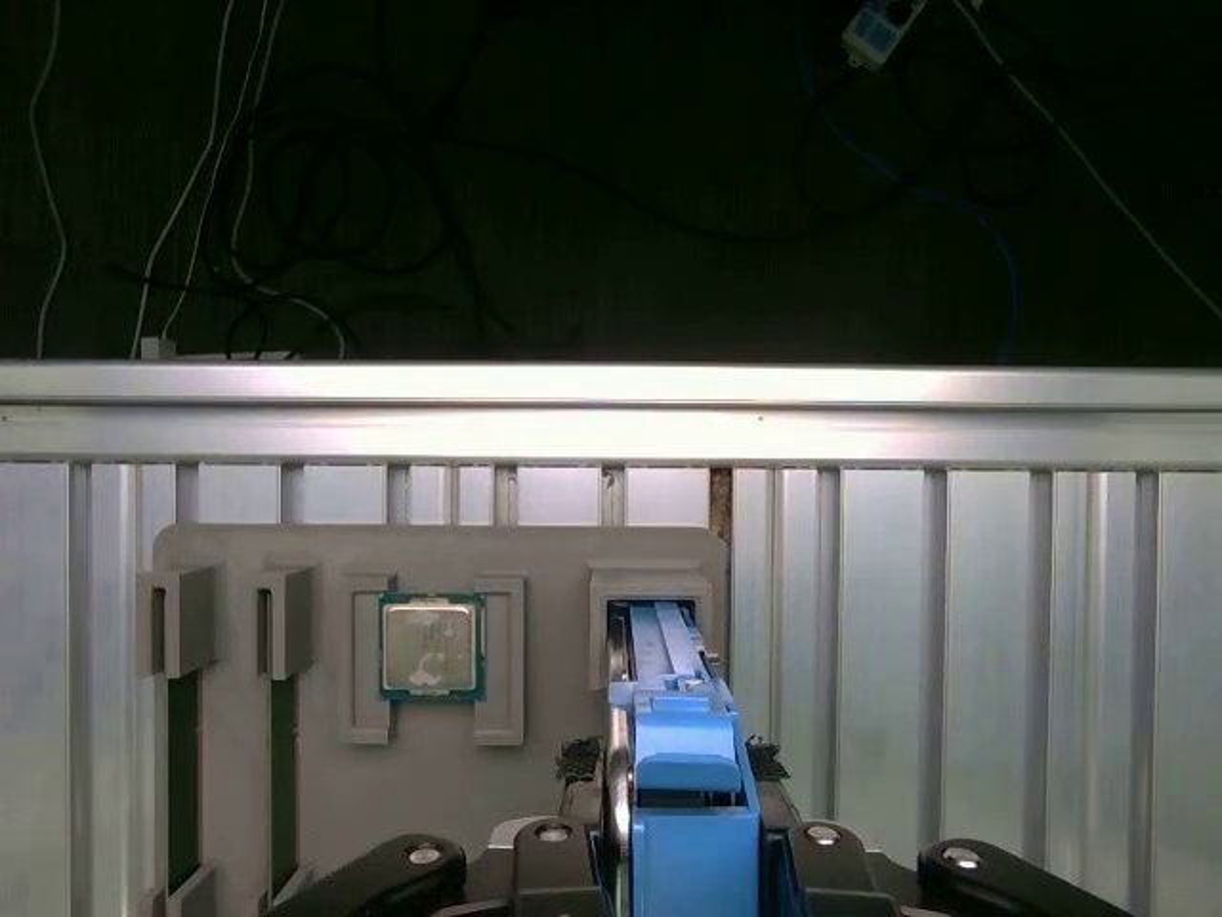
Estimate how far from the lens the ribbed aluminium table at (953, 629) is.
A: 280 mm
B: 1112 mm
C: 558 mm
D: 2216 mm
A: 280 mm

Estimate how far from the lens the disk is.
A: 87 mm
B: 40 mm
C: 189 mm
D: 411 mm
C: 189 mm

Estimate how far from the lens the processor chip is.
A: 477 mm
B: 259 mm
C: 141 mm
B: 259 mm

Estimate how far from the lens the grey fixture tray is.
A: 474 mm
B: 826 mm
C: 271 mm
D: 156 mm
C: 271 mm

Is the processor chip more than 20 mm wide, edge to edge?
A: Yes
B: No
A: Yes

